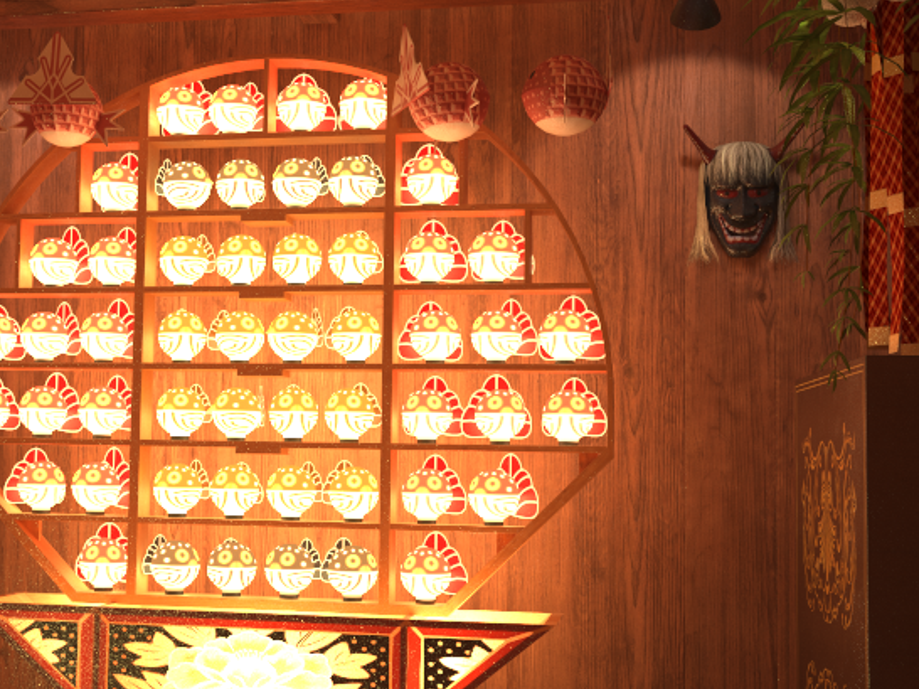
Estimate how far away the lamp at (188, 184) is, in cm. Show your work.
Endpoints: (155, 184), (213, 184)
True size ≈ 17.0 cm
Size in pixels = 213 - 155 = 58 px
Focal length ≈ 1490 px
Depth = focal length · true size / size in pixels = 1490 · 17.0 / 58 = 436.7 cm
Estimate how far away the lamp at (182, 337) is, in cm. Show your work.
Endpoints: (182, 308), (182, 361)
True size ≈ 15.3 cm
Size in pixels = 361 - 308 = 53 px
Depth = focal length · true size / size in pixels = 1490 · 15.3 / 53 = 430.1 cm
